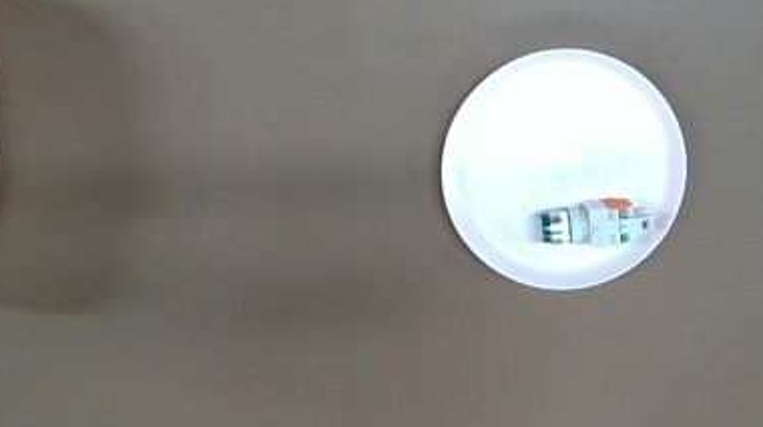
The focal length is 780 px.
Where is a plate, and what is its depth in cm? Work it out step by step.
Pixel: (563, 127)
Opposite edges: (442, 169), (685, 169)
Size in the image = 685 - 442 = 243 px
Actual size ≈ 18.5 cm
Depth = focal length · actual size / size in the image = 780 · 18.5 / 243 = 59.4 cm
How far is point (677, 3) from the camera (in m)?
0.58
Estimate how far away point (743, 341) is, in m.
0.62
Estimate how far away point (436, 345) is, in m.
0.63
